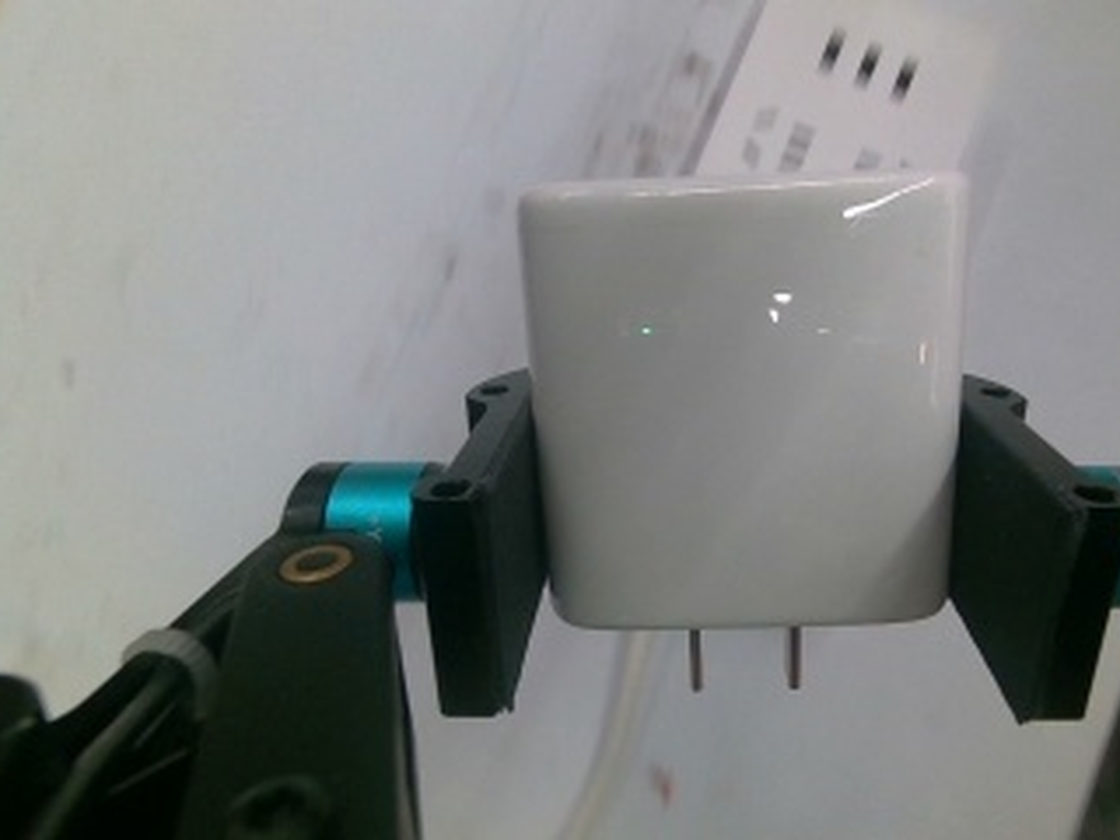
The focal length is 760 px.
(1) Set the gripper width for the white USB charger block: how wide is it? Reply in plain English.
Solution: Somewhere near 0.050 m.
